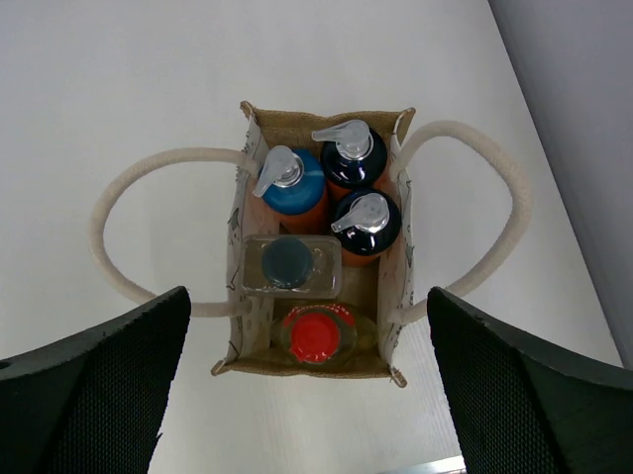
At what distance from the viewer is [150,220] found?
467mm

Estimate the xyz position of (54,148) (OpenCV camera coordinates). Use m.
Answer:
(-0.337, -0.114, 0.495)

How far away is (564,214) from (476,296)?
136 mm

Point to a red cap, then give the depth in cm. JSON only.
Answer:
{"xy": [319, 335], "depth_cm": 23.2}

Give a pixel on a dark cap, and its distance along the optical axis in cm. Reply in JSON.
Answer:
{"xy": [289, 264], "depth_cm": 26.3}

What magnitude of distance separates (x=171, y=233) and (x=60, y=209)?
0.150m

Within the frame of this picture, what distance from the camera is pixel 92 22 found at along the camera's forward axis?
1.736 feet

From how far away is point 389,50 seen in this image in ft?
1.597

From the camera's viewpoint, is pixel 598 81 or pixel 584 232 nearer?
pixel 598 81

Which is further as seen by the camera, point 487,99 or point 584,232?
point 487,99

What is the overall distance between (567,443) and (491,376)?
2.8 centimetres

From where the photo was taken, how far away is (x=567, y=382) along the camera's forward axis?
6.7cm

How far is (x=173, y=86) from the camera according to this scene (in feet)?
1.638

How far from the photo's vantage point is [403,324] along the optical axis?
0.275 m

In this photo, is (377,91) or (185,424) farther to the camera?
(377,91)

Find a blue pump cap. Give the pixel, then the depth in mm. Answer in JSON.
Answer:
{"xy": [293, 193], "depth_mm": 308}

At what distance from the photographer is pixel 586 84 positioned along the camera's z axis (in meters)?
0.389

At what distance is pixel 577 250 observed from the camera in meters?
0.424

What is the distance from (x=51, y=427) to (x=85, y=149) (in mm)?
510

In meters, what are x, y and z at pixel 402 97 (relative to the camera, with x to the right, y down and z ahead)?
(0.105, -0.170, 0.473)
